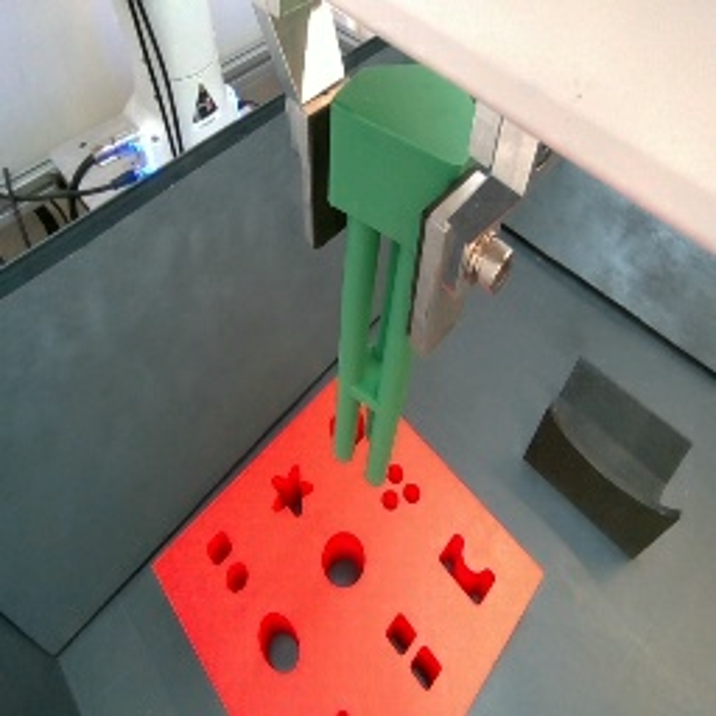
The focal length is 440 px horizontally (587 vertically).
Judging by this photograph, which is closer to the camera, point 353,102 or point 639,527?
point 353,102

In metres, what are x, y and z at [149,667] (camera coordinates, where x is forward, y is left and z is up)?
(0.370, 0.171, -0.196)

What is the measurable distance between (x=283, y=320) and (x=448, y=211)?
1.252 feet

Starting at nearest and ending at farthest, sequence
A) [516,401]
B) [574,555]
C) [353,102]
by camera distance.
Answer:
1. [353,102]
2. [574,555]
3. [516,401]

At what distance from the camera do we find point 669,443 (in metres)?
0.439

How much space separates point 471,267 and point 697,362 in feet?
1.834

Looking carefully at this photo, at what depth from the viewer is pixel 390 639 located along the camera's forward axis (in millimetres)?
359

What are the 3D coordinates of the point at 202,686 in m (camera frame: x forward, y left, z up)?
(0.363, 0.123, -0.205)

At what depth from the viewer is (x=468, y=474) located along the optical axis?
45.5cm

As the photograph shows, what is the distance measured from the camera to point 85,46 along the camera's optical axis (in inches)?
30.59

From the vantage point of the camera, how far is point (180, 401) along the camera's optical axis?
0.421 m

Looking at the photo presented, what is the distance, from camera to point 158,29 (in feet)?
1.648

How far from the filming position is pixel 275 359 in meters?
0.472

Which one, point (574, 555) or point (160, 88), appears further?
point (160, 88)

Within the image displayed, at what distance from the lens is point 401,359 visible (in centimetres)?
18.1

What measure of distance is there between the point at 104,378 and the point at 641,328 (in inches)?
23.95

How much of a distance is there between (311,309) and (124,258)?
19.2cm
